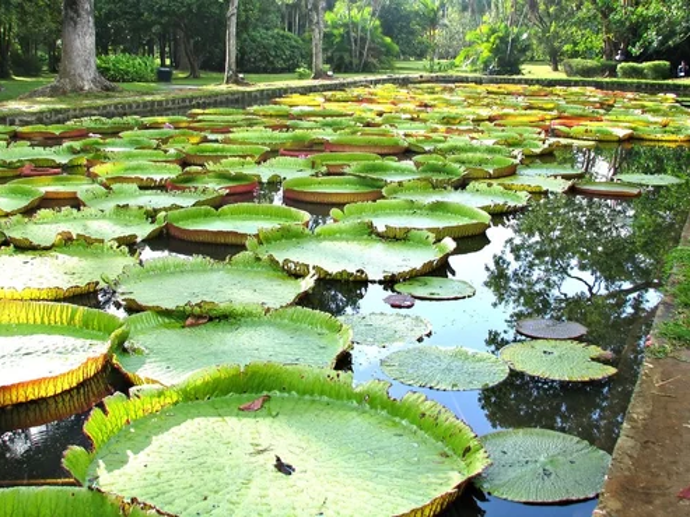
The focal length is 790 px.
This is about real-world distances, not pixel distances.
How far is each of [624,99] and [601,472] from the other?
1530 cm

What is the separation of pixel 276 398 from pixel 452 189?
399 centimetres

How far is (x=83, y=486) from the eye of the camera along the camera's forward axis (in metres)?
1.89

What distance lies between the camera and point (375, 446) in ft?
7.12

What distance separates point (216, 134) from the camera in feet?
30.3

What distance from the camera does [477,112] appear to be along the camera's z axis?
12.4m

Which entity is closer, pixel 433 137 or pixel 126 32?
pixel 433 137

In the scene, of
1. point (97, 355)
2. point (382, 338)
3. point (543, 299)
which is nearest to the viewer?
point (97, 355)

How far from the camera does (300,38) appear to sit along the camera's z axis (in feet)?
99.8

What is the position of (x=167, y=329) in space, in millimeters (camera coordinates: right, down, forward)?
(-685, 272, 3036)

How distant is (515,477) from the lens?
216 centimetres

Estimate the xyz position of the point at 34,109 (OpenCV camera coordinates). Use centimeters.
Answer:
(-461, -221, 1168)

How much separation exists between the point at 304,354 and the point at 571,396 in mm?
947

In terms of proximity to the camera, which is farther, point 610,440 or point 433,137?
point 433,137

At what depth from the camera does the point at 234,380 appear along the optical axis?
243 cm

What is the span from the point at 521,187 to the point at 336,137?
9.34 feet

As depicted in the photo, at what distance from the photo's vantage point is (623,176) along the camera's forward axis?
7322 millimetres

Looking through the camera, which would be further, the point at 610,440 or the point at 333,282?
the point at 333,282

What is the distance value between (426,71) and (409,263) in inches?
1171

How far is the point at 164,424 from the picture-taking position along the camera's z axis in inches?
88.2

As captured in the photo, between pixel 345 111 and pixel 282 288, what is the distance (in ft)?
29.7

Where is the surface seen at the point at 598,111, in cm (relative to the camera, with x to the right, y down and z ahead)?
(420, -245, 1315)

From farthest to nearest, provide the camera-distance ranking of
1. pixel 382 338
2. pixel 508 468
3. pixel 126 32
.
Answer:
pixel 126 32 → pixel 382 338 → pixel 508 468
